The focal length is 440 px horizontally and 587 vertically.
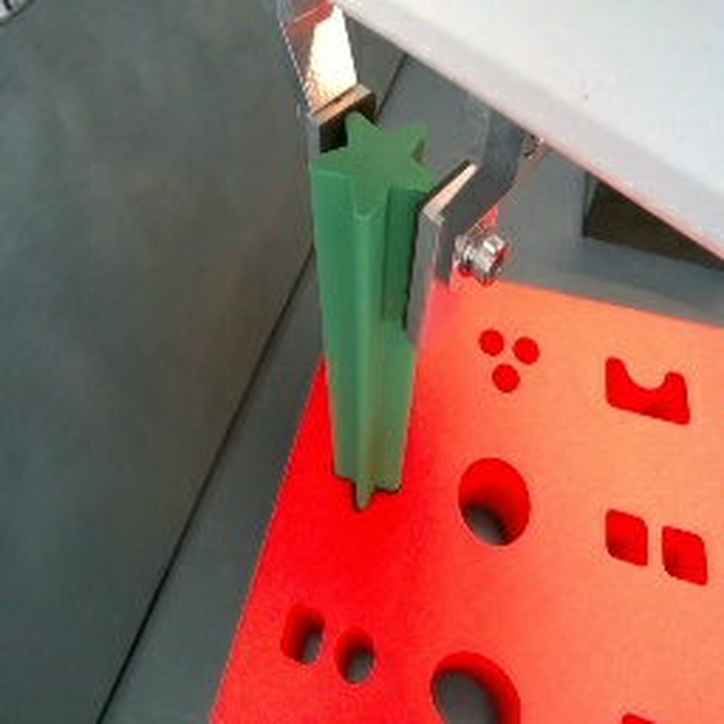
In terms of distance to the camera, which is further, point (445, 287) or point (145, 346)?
point (145, 346)

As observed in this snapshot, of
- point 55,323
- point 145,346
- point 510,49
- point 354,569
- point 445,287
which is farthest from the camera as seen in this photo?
point 145,346

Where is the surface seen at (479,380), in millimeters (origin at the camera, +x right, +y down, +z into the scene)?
(72, 6, 252)

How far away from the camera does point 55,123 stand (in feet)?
0.833

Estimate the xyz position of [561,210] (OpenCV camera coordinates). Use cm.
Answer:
(17.8, -9.9, 37.8)

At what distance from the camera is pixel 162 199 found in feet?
0.950

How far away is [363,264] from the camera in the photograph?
122 mm

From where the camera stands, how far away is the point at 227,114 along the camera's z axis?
0.332 meters

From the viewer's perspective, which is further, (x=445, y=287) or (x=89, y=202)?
(x=89, y=202)

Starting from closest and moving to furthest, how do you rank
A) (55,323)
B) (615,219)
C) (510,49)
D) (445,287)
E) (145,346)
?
(510,49)
(445,287)
(55,323)
(145,346)
(615,219)

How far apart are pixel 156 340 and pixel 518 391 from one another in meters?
0.218

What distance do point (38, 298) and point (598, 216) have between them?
1.268ft

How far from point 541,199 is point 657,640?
0.281 metres

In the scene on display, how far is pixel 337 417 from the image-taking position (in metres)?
0.194

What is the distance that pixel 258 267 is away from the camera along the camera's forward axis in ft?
1.087

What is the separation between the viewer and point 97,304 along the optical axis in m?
0.256

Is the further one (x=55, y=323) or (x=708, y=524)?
(x=55, y=323)

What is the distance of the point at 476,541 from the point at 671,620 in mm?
85

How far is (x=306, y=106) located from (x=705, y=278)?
13.87 inches

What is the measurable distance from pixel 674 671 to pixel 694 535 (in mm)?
51

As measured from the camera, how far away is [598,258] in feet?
1.153

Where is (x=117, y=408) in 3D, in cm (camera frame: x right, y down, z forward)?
(-13.7, 1.9, 25.5)

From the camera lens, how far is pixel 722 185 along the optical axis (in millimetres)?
61
